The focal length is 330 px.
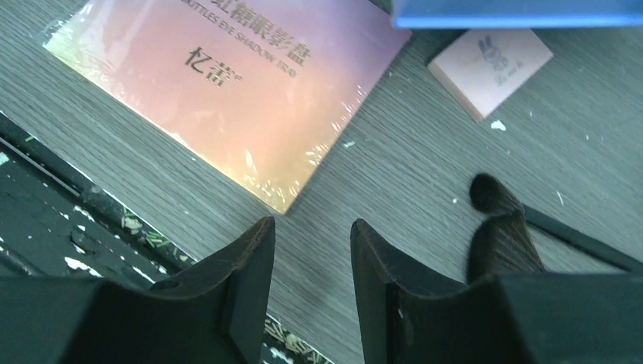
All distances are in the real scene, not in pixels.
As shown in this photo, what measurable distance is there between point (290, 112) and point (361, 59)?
5.8 cm

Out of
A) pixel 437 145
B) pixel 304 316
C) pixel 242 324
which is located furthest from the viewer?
pixel 437 145

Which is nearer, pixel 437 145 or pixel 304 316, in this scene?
pixel 304 316

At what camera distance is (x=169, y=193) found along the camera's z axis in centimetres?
19.7

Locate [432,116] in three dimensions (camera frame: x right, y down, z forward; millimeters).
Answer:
(78, -47, 221)

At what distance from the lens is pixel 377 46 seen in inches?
8.37

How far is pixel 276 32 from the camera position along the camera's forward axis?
0.21m

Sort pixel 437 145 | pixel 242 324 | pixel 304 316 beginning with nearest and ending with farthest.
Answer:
pixel 242 324
pixel 304 316
pixel 437 145

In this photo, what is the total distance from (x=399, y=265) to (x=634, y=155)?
25.5 cm

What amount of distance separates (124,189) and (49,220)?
0.04 m

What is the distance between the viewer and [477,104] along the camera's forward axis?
0.703 feet

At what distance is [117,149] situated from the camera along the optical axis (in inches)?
7.79

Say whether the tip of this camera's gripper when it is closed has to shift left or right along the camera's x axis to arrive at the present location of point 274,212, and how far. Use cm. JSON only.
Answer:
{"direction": "left", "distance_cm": 2.4}

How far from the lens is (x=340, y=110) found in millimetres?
204

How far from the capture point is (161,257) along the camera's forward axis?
193 millimetres

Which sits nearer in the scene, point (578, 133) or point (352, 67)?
point (352, 67)

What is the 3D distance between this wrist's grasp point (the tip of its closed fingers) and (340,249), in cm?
6.0

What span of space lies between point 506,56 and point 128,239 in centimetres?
27.1

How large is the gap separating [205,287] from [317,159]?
0.450 feet

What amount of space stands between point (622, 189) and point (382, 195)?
17.4 cm

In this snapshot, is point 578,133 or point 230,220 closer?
point 230,220

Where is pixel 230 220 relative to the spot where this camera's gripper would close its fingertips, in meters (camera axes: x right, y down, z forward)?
(-0.049, 0.003, 0.049)

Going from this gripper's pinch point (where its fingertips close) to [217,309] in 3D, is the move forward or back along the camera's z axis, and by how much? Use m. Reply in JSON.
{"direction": "back", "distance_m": 0.087}

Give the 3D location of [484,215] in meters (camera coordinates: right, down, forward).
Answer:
(0.110, 0.020, 0.215)

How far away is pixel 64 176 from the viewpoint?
19.4 centimetres

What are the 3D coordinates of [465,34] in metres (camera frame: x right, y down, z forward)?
(0.100, -0.103, 0.221)

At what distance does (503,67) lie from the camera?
0.22 meters
